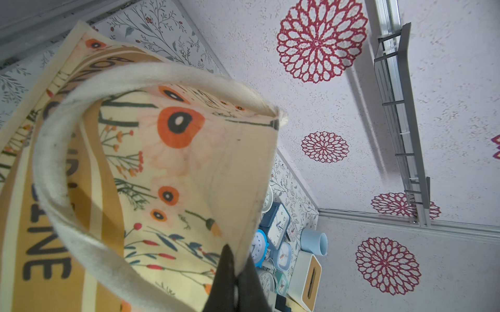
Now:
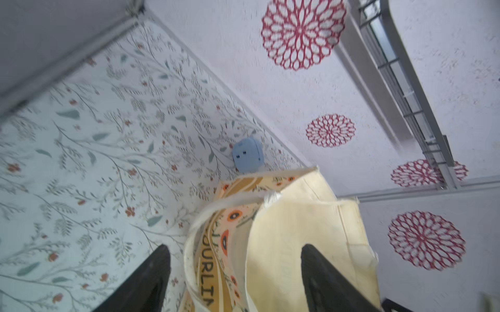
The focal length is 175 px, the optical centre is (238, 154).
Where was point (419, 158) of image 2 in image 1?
[400, 192]
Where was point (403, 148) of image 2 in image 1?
[389, 179]
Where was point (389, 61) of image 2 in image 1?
[395, 100]
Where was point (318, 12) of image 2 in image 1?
[338, 30]
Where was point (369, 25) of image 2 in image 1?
[385, 60]
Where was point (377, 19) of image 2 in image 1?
[393, 57]
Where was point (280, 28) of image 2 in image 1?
[298, 36]
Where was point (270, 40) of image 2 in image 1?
[285, 46]
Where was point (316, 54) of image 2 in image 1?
[327, 71]
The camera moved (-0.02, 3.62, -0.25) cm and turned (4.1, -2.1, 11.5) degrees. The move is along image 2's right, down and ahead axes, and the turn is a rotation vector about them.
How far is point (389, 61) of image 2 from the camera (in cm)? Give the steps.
Same point in image 1: (395, 100)
Lens distortion: small, but non-square pixels can throw off triangulation
Depth by eye ≈ 38.1 cm
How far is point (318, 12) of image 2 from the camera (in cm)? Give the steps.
Same point in image 1: (338, 30)
Lens distortion: small, but non-square pixels can throw off triangulation
Depth by eye ≈ 41.9 cm
